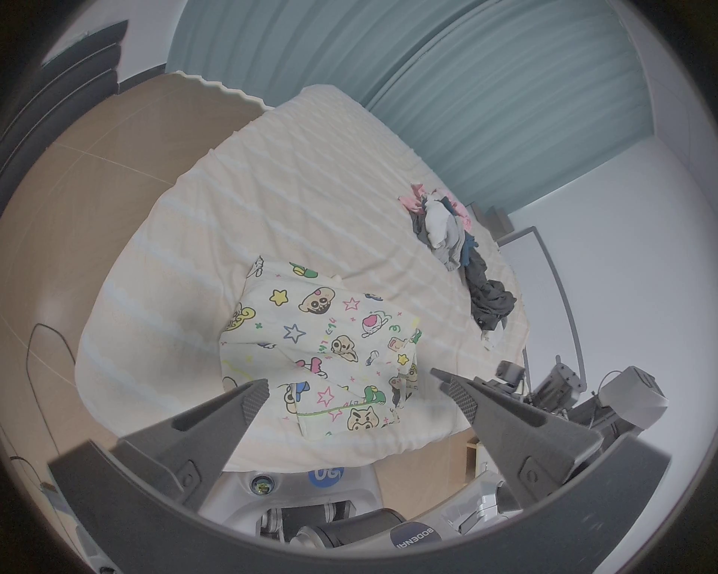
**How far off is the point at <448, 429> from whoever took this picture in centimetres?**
41.2

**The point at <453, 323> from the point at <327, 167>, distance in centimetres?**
58.4

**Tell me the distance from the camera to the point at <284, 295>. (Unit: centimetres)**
23.9

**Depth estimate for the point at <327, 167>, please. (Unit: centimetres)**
45.6

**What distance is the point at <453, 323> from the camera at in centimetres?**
57.1

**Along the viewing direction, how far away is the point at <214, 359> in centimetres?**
18.4

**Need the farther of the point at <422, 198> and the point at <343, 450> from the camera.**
point at <422, 198>

